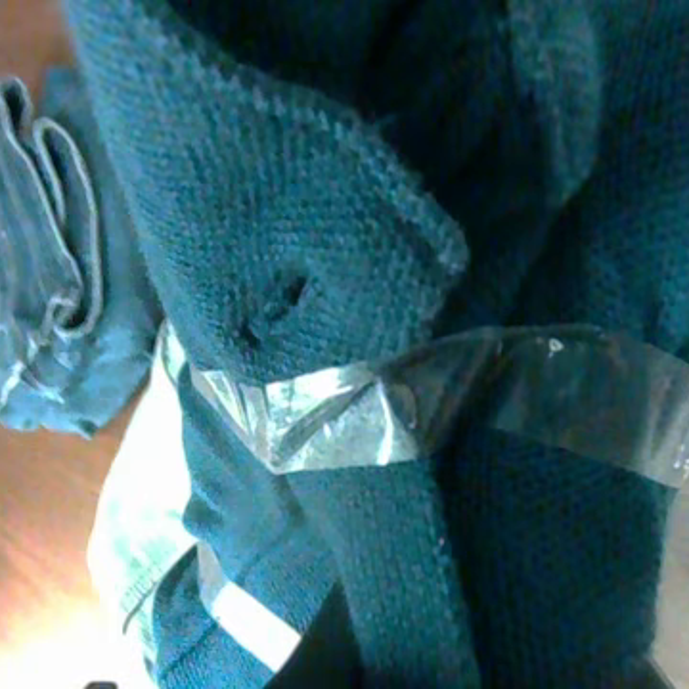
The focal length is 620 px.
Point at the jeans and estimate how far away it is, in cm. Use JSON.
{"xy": [64, 295], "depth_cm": 41.1}
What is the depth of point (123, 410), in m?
0.47
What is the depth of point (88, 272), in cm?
42.1
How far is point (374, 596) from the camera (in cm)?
6.8
